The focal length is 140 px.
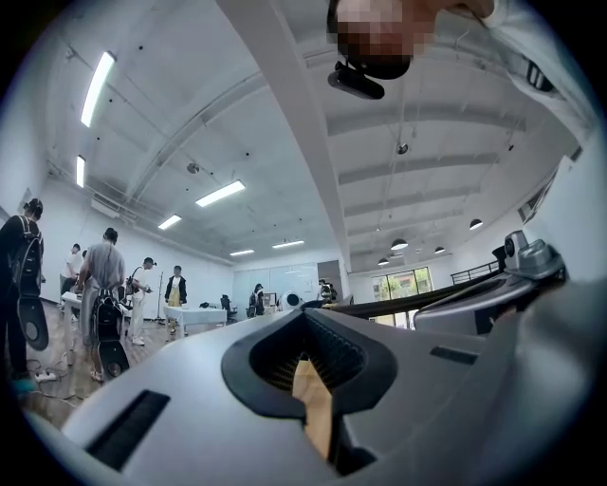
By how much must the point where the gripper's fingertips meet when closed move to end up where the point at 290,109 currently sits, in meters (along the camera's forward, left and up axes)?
(0.640, 0.094, 0.919)

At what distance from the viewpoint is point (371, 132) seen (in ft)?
7.43

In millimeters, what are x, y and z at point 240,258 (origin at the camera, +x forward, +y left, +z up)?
(6310, 2937, -833)

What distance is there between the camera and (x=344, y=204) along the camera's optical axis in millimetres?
4599

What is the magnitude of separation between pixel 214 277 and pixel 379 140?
725.7 centimetres

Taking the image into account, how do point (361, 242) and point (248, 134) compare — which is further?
point (361, 242)

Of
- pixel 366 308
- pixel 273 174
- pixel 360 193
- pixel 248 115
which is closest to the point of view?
pixel 366 308

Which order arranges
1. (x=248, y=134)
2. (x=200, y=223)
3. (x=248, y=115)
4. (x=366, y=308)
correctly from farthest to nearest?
(x=200, y=223) > (x=248, y=134) > (x=248, y=115) > (x=366, y=308)

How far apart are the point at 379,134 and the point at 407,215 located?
164.85 inches

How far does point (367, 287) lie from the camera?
6.03 m

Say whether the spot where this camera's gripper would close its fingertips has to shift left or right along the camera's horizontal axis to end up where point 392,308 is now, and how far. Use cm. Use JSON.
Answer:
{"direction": "right", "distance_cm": 48.2}

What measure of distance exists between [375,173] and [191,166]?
3.91 meters

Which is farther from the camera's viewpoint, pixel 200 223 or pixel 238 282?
pixel 238 282

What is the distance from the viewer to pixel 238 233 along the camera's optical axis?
5869mm

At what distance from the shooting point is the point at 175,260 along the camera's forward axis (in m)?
4.17

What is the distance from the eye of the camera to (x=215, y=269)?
5.67 meters

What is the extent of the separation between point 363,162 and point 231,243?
6128 millimetres

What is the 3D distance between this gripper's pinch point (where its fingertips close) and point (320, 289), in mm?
5480

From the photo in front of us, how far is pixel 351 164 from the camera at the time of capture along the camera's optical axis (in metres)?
3.11

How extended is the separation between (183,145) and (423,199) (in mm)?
6916

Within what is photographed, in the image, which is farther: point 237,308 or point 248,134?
point 237,308

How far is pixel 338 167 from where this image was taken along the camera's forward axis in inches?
126.23

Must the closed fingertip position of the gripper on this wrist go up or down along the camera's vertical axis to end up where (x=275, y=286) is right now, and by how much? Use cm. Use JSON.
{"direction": "down", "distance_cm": 182.0}

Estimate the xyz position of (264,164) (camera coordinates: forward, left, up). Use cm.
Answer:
(288.1, 87.0, 167.3)

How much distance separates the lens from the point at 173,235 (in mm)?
4046

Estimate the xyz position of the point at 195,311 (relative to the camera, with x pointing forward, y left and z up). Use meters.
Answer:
(2.345, 2.198, -1.452)

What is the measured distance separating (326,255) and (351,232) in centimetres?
159.6
